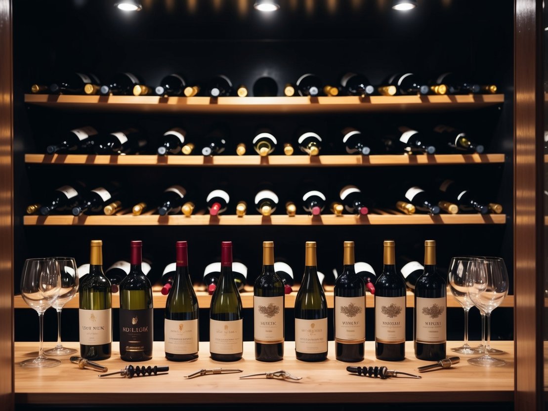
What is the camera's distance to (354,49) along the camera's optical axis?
2681 mm

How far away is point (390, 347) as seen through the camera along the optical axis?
132 centimetres

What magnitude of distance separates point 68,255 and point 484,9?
217 cm

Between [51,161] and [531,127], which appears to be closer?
[531,127]

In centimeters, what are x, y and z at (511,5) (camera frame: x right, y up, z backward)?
(93, 78, -216)

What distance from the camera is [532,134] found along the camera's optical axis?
1.11 meters

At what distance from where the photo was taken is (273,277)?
128 centimetres

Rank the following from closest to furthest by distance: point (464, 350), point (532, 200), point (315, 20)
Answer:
point (532, 200)
point (464, 350)
point (315, 20)

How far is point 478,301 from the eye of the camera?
4.35ft

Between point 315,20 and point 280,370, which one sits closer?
point 280,370

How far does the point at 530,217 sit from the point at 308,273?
521mm

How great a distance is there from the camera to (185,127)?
2.64 meters

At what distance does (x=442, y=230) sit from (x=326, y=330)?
5.20 feet

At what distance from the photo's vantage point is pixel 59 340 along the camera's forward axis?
4.60ft

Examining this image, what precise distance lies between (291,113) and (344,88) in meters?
0.27

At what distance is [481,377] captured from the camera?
122 cm

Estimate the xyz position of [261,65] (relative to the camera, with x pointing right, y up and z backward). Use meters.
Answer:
(-0.06, 0.68, -2.66)

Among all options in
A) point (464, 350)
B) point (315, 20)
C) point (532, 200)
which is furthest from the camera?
point (315, 20)

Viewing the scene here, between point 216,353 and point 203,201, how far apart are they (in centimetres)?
144

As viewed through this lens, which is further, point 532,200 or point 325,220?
point 325,220

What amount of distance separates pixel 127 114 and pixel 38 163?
1.57ft

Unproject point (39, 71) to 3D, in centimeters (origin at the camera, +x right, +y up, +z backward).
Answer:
(-110, 63, -255)

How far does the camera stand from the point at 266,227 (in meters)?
2.70
